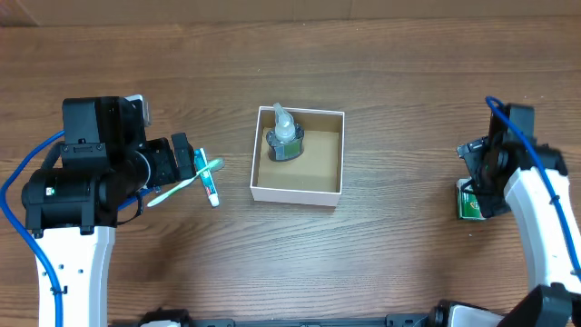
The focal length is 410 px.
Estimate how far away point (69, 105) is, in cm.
44.5
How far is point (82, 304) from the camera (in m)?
0.383
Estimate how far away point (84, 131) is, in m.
0.449
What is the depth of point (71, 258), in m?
0.388
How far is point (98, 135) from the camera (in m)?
0.450
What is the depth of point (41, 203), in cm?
39.7
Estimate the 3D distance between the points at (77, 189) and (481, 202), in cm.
63.7
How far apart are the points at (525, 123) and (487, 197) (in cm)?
16.3
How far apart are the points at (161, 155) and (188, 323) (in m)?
0.303
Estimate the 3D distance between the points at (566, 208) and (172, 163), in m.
0.502
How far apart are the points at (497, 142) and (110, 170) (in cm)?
54.8
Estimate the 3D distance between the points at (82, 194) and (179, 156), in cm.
20.1
